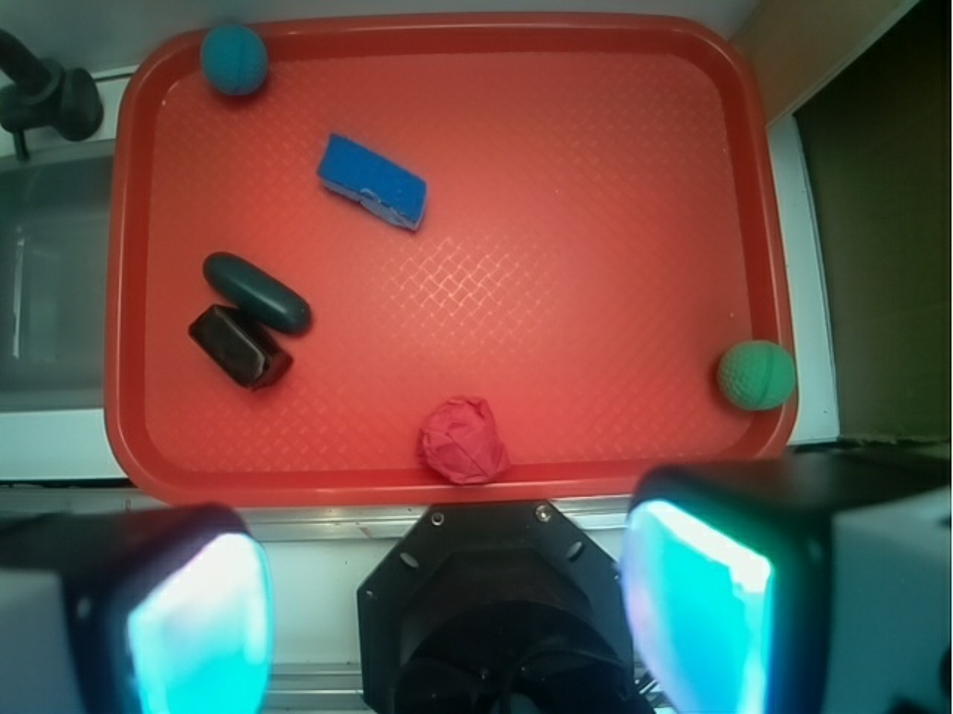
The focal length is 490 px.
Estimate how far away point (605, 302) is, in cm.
30.3
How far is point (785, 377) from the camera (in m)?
0.277
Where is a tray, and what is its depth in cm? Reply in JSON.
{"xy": [596, 223], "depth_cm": 30.8}
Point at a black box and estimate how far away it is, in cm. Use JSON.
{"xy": [240, 344], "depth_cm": 25.7}
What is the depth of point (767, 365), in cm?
27.7
